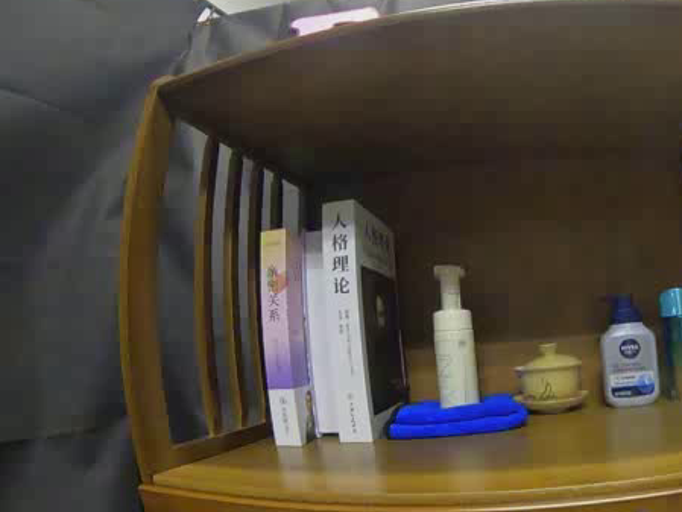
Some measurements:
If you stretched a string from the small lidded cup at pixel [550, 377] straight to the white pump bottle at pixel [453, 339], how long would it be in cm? 11.7 cm.
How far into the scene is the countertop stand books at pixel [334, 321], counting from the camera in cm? 49.0 cm.
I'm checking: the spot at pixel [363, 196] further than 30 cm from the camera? Yes.
